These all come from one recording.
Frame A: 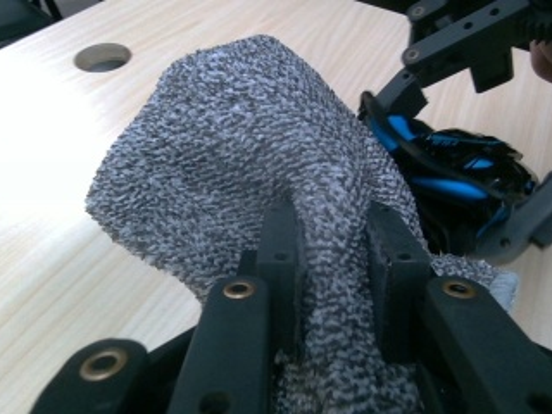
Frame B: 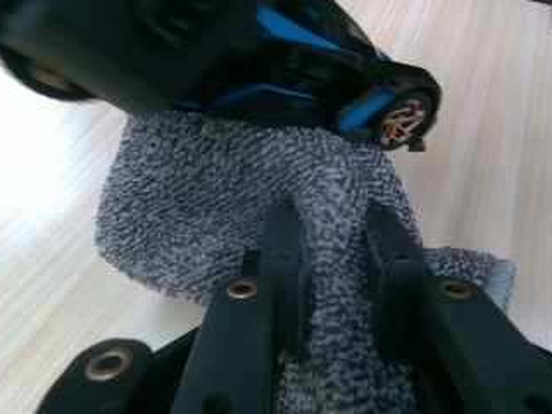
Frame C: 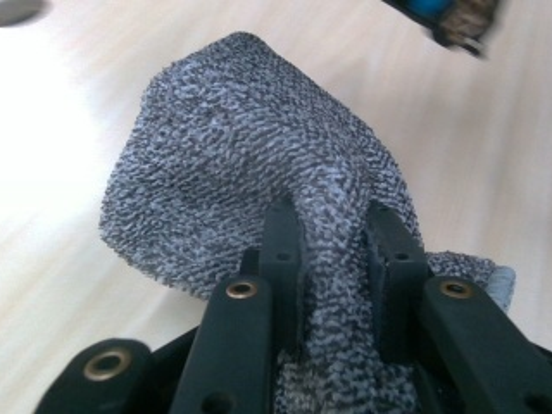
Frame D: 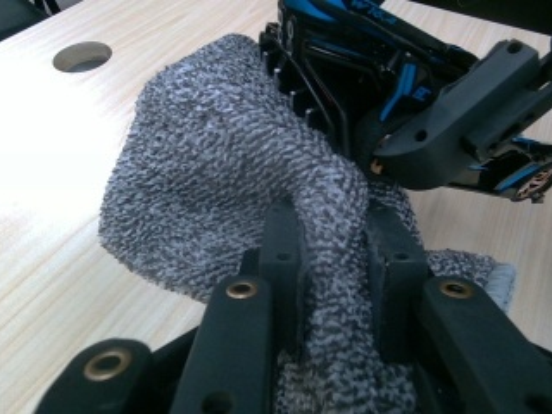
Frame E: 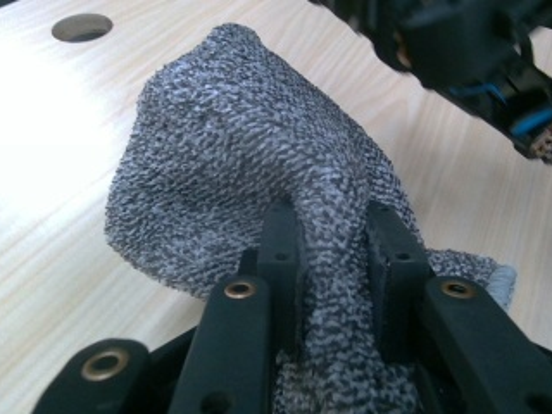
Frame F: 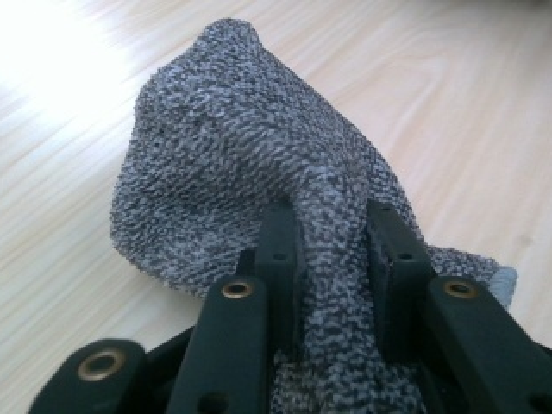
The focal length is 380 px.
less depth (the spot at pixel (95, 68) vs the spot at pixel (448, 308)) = the spot at pixel (448, 308)
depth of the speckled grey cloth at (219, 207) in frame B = 4.2 inches
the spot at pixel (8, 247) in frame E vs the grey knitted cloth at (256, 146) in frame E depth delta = 4.2 inches
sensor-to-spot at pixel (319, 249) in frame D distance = 3.4 inches
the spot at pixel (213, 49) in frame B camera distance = 2.4 inches
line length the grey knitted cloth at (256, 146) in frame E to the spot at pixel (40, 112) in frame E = 9.3 inches
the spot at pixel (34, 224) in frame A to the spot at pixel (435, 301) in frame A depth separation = 6.6 inches
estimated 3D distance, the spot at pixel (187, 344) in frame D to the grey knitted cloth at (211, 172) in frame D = 1.8 inches
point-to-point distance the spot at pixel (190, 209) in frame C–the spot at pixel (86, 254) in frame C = 4.2 inches
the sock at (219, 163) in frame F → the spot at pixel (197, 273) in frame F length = 1.2 inches
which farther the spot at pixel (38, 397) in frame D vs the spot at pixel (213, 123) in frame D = the spot at pixel (38, 397) in frame D
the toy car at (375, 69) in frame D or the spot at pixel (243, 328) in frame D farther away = the toy car at (375, 69) in frame D
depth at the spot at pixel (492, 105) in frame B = 9.7 inches
